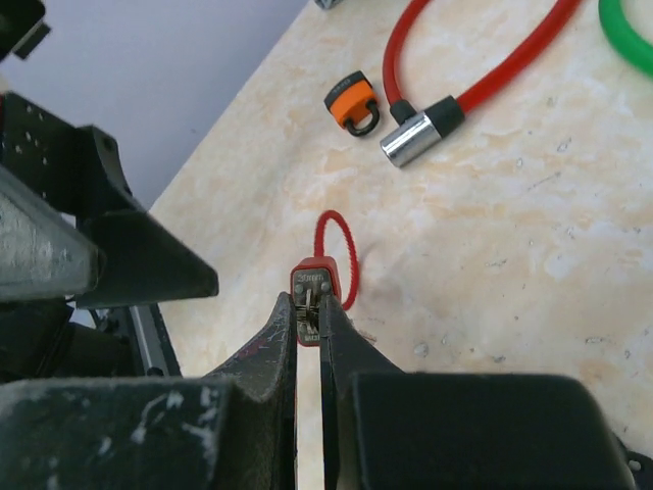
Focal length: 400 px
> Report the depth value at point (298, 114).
45.7 centimeters
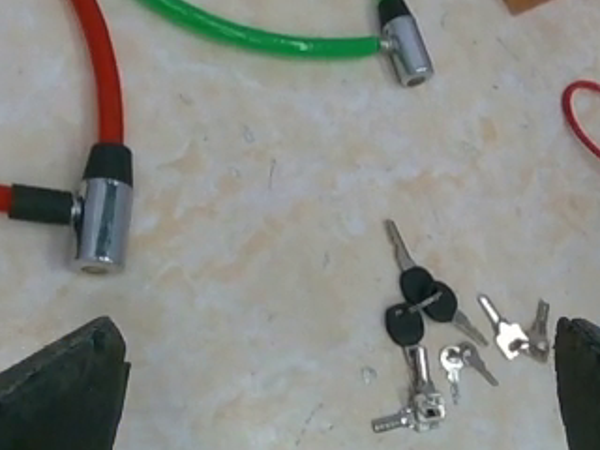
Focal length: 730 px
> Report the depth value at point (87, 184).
33.8 centimeters
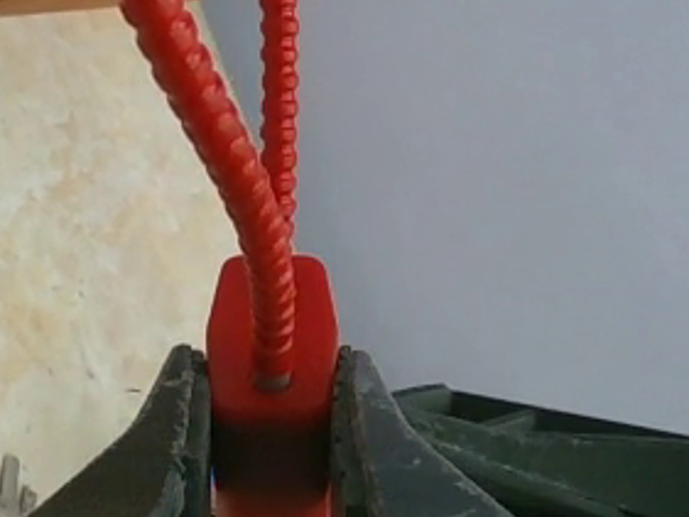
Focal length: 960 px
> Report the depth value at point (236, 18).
79.8 centimeters
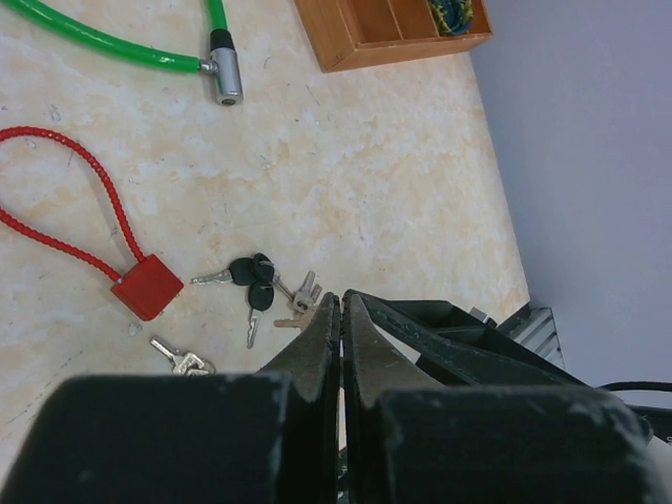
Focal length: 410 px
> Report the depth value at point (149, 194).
28.9 centimeters
